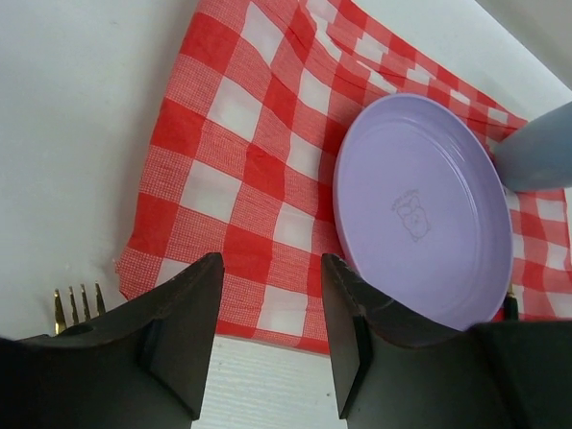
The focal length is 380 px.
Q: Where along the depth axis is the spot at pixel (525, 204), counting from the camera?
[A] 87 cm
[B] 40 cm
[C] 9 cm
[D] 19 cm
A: [B] 40 cm
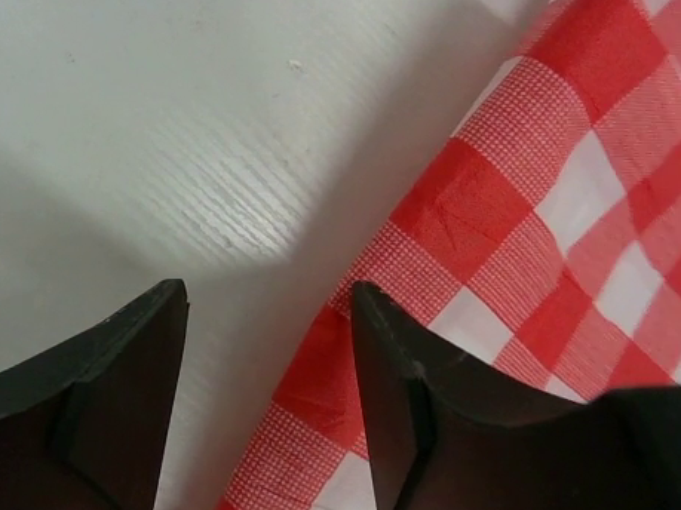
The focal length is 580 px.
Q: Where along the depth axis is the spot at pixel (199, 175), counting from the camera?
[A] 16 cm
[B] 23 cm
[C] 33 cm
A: [A] 16 cm
